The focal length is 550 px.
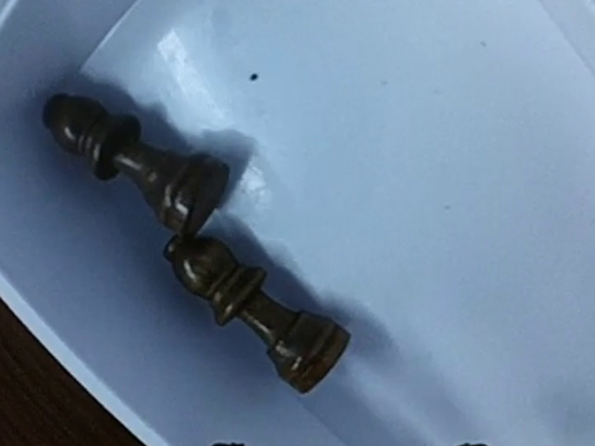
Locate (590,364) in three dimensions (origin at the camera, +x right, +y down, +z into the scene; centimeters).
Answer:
(6.5, 3.3, 10.9)

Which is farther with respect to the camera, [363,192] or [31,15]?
[363,192]

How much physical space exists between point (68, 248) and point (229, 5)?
57 millimetres

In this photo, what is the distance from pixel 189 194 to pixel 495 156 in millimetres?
59

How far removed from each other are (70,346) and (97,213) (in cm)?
3.1

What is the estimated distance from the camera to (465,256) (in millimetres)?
106

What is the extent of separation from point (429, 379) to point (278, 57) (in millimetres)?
78

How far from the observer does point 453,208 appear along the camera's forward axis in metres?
0.10

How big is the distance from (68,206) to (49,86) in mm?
26

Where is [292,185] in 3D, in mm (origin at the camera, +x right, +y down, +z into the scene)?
(-1, -7, 110)

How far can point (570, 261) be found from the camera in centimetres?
10.1

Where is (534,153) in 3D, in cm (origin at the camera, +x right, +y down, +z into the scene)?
(4.4, -1.3, 9.4)

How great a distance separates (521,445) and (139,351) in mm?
94

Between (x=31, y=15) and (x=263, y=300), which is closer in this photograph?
(x=31, y=15)

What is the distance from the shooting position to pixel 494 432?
4.83 inches

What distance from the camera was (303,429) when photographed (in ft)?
0.42

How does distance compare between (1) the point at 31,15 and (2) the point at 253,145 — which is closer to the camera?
(1) the point at 31,15

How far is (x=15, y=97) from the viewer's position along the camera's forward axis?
0.10 m

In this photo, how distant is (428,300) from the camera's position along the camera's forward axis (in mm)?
112

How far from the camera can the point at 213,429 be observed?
109mm

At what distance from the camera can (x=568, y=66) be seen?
8.6 centimetres
